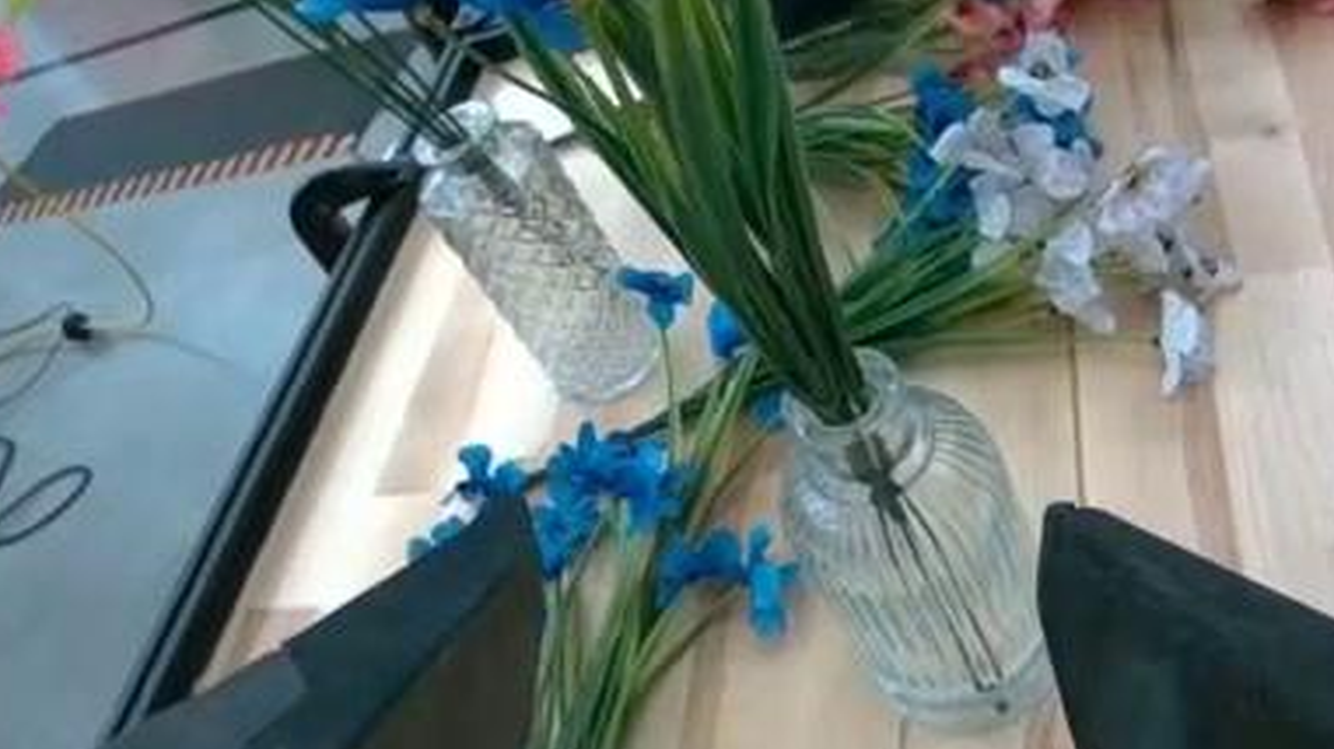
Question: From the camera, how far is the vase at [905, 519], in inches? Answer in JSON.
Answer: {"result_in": 11.3}

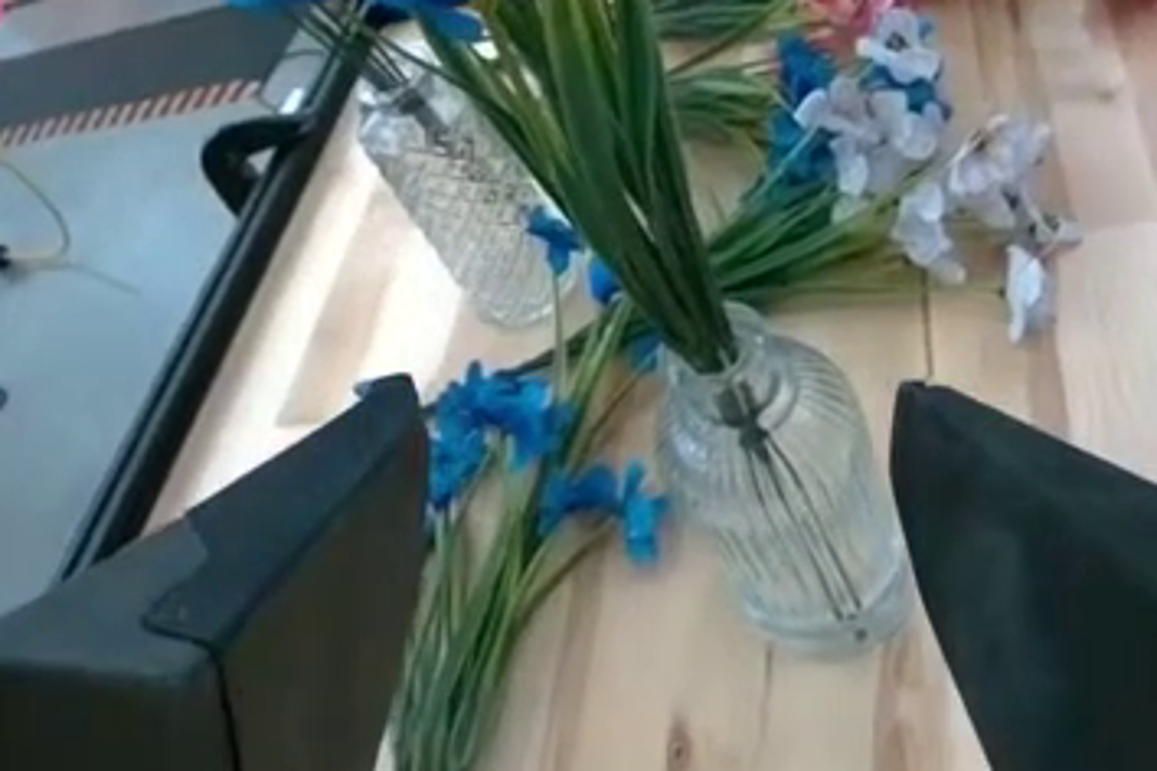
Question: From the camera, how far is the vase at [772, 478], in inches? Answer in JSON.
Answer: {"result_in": 11.5}

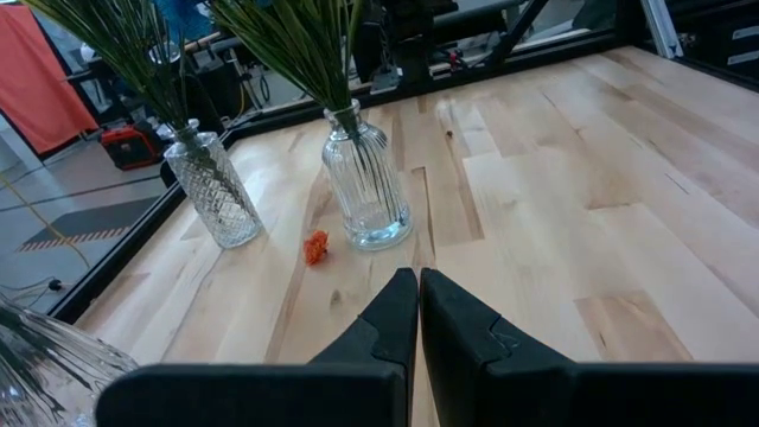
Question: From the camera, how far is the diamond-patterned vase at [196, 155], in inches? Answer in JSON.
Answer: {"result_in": 14.5}

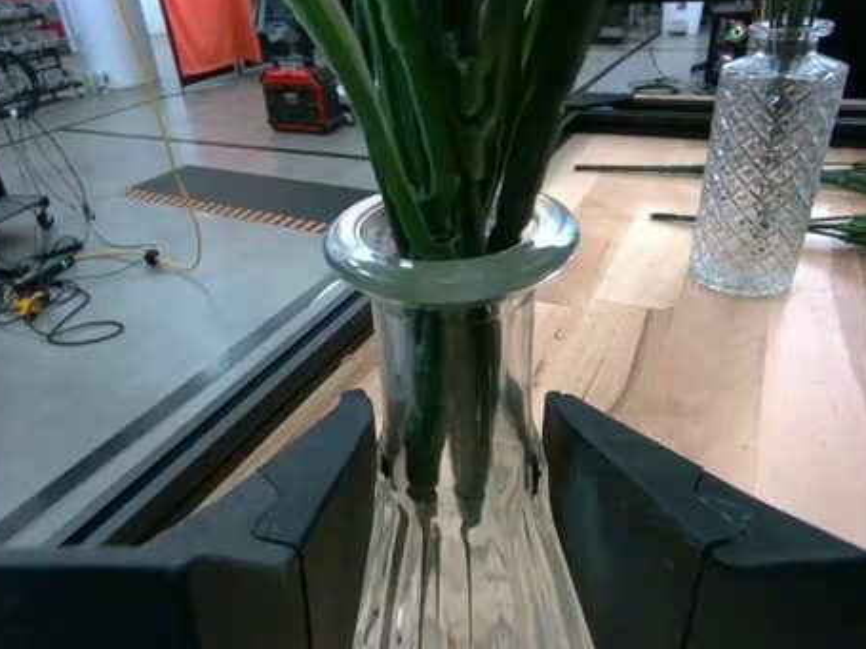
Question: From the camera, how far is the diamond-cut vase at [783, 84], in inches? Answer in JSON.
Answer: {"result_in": 11.2}

